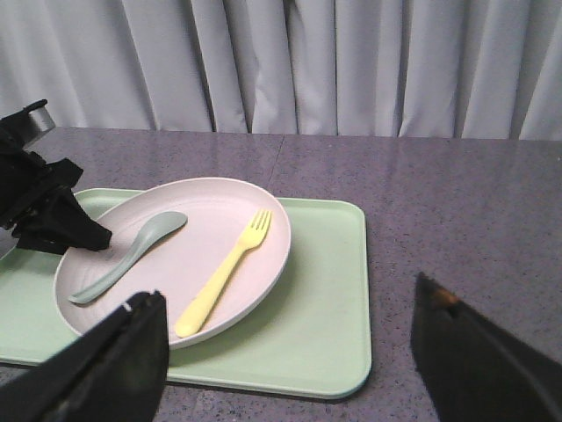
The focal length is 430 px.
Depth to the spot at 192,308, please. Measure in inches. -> 15.4 in
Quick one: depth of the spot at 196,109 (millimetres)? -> 765 mm
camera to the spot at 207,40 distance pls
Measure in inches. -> 27.4 in
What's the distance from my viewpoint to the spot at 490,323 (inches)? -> 3.5 in
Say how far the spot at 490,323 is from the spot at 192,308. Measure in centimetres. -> 33.2 cm
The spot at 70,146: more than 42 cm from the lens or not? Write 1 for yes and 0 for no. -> 1
